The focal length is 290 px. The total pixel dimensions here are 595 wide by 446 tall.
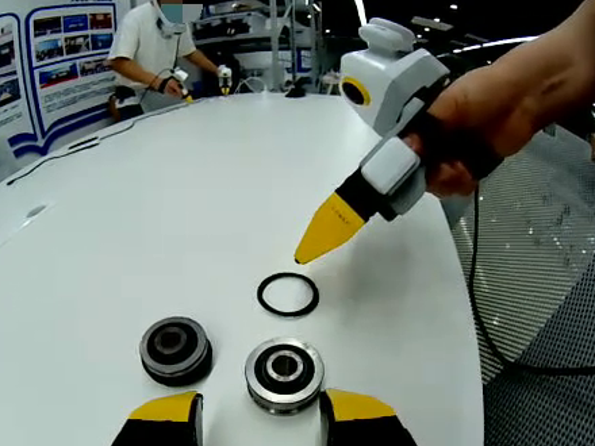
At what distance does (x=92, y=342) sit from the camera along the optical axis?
14.9 cm

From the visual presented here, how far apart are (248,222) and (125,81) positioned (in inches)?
58.77

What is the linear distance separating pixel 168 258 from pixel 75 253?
121mm

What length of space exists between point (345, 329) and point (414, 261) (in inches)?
4.12

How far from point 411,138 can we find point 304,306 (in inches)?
5.25

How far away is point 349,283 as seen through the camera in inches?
8.55

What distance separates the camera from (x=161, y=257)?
0.236m

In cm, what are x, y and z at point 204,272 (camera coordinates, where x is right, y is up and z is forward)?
(-7.5, -3.9, 22.1)

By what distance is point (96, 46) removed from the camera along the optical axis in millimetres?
1685

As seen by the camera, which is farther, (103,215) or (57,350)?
(103,215)

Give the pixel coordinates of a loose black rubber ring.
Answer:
[290,292]

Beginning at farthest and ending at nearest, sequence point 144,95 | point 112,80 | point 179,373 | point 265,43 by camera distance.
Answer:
1. point 265,43
2. point 112,80
3. point 144,95
4. point 179,373

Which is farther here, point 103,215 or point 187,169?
point 187,169

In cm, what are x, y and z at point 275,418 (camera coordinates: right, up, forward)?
(-0.9, -10.1, 12.3)

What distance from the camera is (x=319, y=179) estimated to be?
0.392 meters

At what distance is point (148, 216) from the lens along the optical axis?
0.982ft

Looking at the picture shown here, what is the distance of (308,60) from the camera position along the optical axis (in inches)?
135.56

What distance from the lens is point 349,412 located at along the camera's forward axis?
8.5 cm
